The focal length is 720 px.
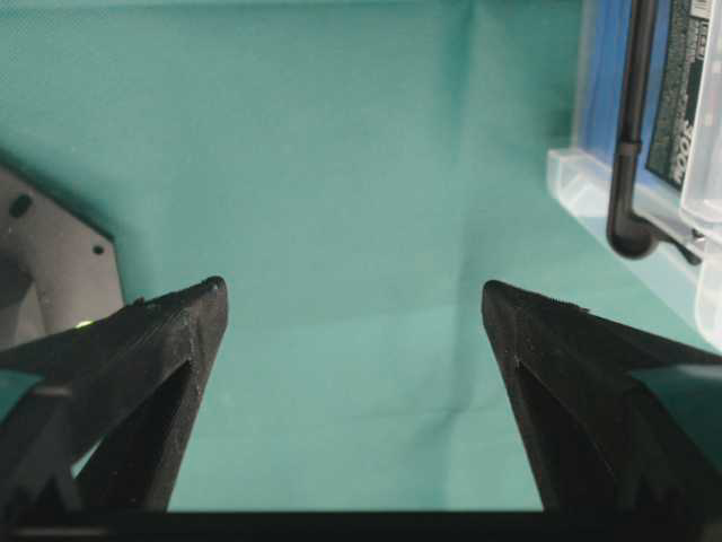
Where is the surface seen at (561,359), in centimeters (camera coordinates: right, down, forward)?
(3.5, 1.5, 11.7)

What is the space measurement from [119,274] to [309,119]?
0.128m

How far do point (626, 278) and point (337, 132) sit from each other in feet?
0.664

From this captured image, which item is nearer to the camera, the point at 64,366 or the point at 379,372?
the point at 64,366

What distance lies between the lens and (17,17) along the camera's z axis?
1.076 feet

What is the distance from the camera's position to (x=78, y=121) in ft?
1.150

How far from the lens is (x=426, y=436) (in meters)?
0.467

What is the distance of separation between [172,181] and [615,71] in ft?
0.746

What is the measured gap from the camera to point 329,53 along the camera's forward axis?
0.355 metres

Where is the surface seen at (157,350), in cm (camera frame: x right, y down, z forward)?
(-3.3, 1.5, 12.3)

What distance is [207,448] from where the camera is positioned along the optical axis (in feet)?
1.458

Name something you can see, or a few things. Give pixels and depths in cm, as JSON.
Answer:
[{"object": "case", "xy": [598, 188], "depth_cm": 35.7}]

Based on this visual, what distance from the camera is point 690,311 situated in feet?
0.910

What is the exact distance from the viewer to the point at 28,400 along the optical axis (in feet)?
0.307

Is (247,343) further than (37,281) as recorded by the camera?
Yes

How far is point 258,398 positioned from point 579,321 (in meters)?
0.330

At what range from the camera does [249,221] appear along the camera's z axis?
0.386 m

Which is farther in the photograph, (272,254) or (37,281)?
(272,254)
